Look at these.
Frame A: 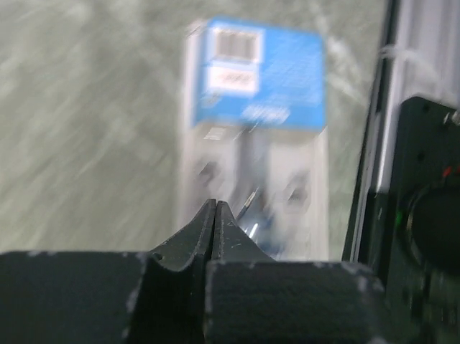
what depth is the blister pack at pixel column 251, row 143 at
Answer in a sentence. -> It's 19.4 centimetres away.
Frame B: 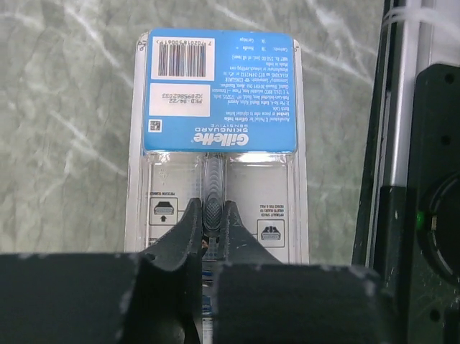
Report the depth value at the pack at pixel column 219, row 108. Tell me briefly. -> Depth: 14.7 centimetres.
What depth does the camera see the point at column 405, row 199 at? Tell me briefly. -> Approximately 17.0 centimetres.
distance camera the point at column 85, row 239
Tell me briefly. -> Close to 15.8 centimetres.
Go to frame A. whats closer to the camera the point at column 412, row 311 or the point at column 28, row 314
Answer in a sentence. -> Pretty sure it's the point at column 28, row 314.
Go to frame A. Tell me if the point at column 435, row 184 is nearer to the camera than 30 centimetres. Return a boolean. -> true
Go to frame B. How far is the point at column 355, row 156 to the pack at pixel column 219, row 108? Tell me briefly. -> Roughly 8.9 centimetres in a straight line.
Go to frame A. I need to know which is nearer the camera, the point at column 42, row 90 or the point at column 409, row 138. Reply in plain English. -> The point at column 42, row 90, by the look of it.
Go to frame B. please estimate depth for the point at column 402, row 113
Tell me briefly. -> Depth: 17.7 centimetres.
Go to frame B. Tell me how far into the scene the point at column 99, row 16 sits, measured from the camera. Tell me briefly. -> Around 17.7 centimetres.
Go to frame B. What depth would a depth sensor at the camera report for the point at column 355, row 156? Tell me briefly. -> Maybe 17.2 centimetres.
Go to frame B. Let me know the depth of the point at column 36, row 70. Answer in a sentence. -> The point at column 36, row 70 sits about 17.0 centimetres away.
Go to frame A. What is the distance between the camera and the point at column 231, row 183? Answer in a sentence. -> The depth is 18.7 centimetres.
